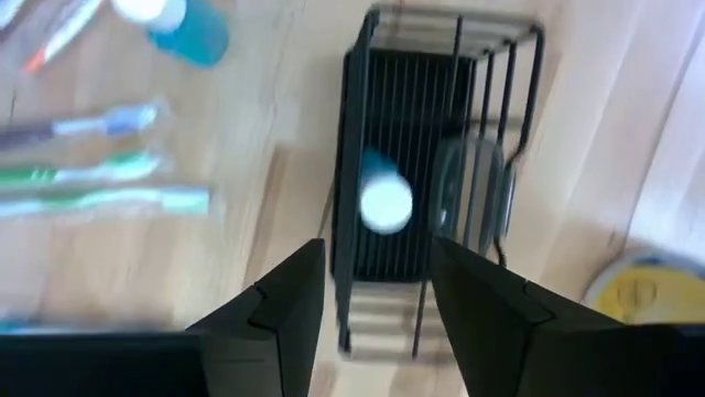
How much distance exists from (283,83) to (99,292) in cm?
19.8

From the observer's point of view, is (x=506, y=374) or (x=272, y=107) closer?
(x=506, y=374)

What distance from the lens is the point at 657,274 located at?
0.245 meters

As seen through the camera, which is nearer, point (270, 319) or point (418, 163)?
point (270, 319)

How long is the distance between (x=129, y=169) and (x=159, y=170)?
0.057ft

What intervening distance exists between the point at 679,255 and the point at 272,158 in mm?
314

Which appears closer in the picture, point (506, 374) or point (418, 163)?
point (506, 374)

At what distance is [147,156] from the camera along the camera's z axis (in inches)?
9.21

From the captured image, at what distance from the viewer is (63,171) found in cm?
23.5

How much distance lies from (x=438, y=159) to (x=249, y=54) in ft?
0.470

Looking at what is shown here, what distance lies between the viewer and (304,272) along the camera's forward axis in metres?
0.081

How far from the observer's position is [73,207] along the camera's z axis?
237 mm

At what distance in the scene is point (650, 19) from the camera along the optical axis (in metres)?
0.246

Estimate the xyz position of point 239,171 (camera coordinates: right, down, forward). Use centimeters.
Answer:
(-7.6, -1.6, 24.7)

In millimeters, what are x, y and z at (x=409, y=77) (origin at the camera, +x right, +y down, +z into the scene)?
(39, -78, 239)

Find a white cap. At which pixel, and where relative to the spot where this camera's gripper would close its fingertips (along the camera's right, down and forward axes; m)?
[383, 203], offset (0.003, -0.015, 0.044)

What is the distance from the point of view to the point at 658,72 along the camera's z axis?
0.833 feet

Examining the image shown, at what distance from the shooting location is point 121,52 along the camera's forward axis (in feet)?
0.744
